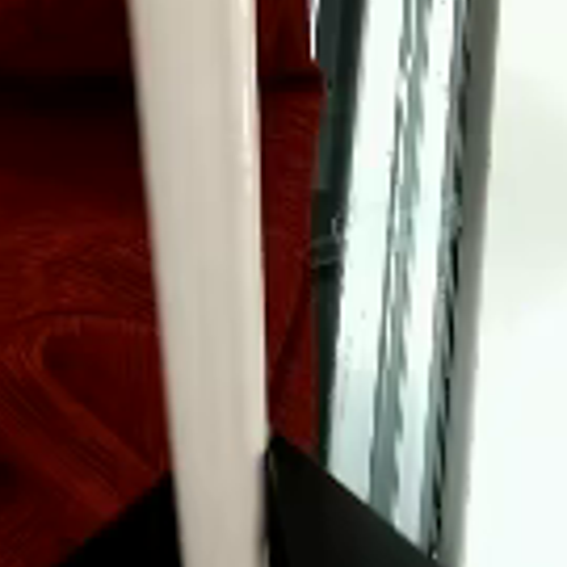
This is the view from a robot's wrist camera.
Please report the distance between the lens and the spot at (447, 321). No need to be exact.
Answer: 31 centimeters
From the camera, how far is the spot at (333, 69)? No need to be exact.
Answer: 31 centimeters
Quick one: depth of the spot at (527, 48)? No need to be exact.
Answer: 33 centimeters
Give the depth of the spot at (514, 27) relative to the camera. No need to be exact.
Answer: 33 centimeters
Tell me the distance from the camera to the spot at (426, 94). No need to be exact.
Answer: 32 centimeters
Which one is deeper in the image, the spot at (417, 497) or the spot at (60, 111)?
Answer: the spot at (417, 497)
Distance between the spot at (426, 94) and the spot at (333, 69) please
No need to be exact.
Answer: 3 centimeters
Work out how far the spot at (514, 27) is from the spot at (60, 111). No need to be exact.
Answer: 16 centimeters
